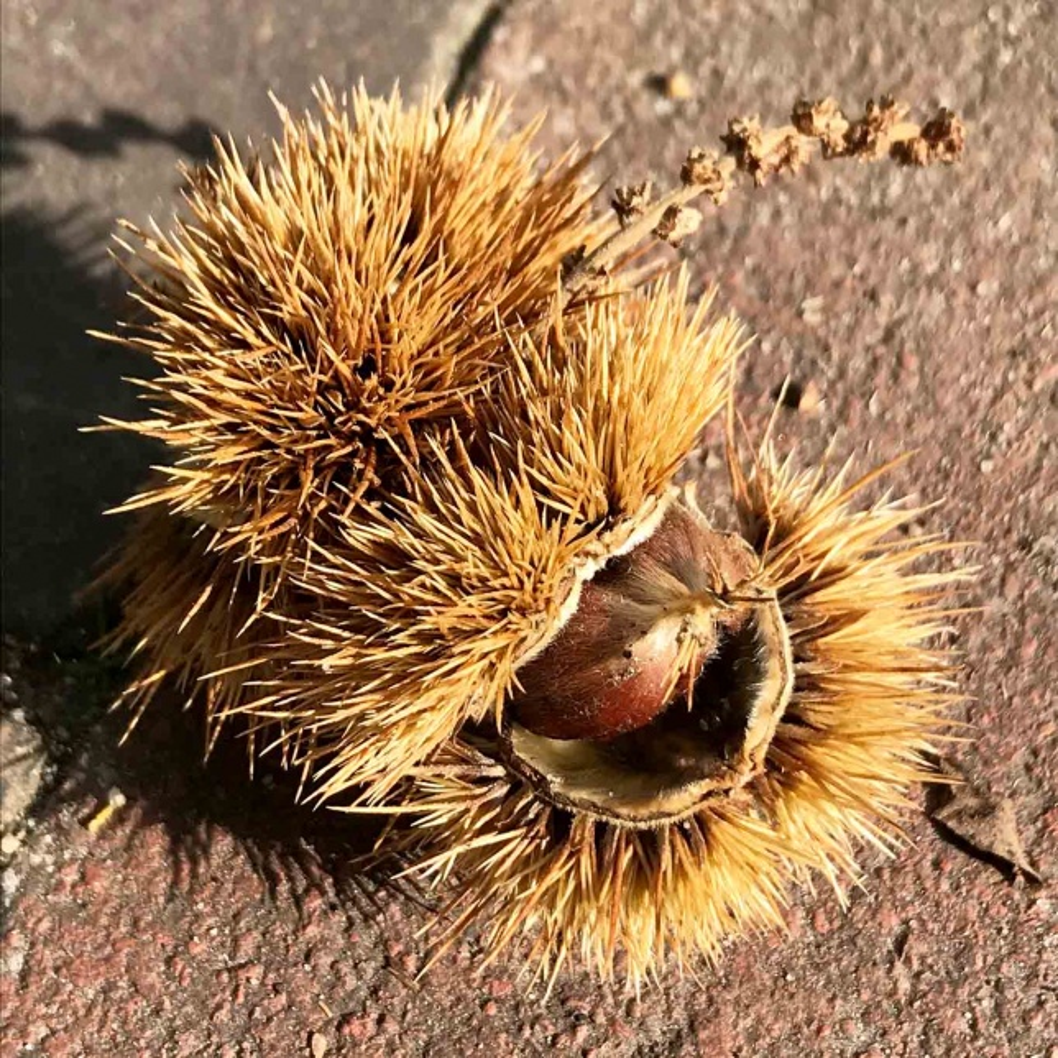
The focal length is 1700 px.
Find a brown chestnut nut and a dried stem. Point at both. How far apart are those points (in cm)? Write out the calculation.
Brown chestnut nut: at (634, 633), depth ≈ 17.8 cm
Dried stem: at (763, 165), depth ≈ 17.4 cm
Difference across the image ≈ 5.0 cm
Depth difference = 17.8 − 17.4 = 0.4 cm
Total distance = √(difference across the image² + depth difference²) = √(5.0² + 0.4²) = 5.0 cm
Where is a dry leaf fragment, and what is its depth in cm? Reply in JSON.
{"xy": [979, 823], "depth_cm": 22.3}
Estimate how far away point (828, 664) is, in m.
0.190
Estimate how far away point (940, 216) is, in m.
0.237
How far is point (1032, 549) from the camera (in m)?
0.229
